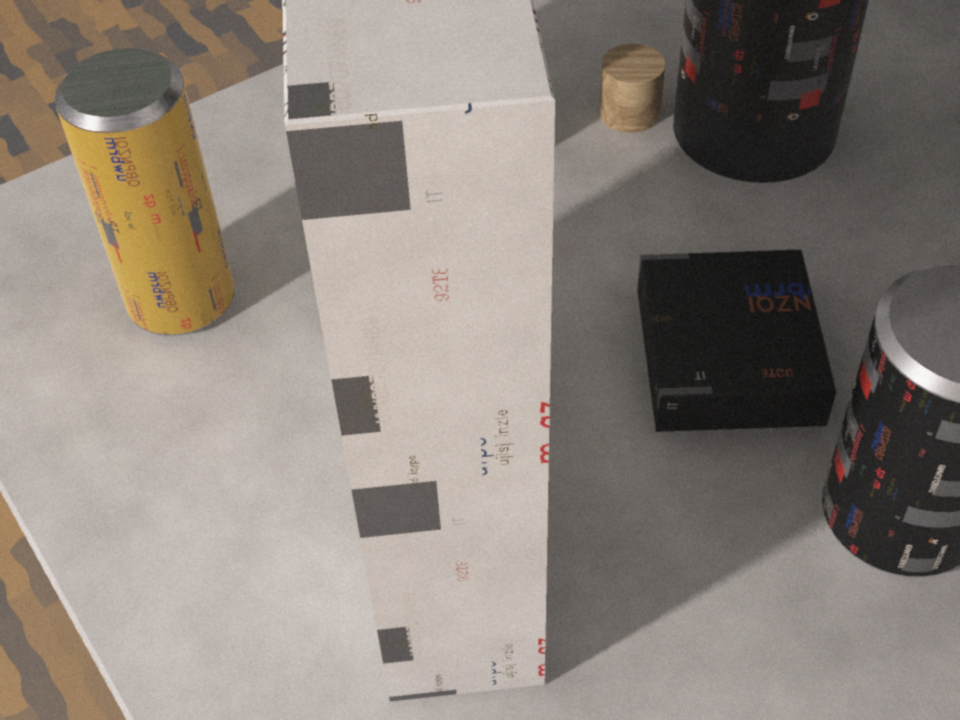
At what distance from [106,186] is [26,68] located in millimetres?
1549

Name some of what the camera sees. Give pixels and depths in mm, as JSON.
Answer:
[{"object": "box", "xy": [435, 315], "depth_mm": 348}]

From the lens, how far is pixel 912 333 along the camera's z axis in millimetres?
469

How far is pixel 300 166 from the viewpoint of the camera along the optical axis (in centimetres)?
30.5

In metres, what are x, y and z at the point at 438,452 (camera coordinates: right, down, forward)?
(-0.012, 0.027, 0.395)

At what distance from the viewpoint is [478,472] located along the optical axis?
40.5 centimetres

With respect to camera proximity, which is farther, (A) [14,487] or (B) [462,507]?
(A) [14,487]

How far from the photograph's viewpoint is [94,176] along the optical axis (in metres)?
0.56

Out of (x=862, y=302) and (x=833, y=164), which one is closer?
(x=862, y=302)

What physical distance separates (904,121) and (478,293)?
0.46 meters

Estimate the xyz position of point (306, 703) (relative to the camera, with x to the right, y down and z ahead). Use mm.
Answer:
(-67, 133, 517)

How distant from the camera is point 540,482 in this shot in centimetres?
41.2

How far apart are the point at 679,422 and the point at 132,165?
10.18 inches

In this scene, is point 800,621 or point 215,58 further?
point 215,58

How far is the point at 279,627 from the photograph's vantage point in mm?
539

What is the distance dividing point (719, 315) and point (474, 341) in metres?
0.27

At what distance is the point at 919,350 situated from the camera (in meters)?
0.46

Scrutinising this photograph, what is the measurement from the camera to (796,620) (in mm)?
534
